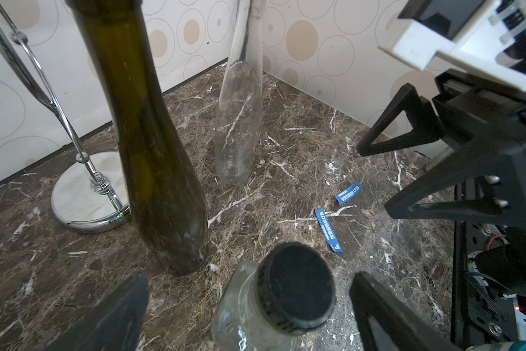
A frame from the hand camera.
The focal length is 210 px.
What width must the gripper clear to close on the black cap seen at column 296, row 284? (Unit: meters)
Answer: 0.028 m
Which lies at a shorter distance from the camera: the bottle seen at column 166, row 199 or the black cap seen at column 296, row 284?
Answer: the black cap
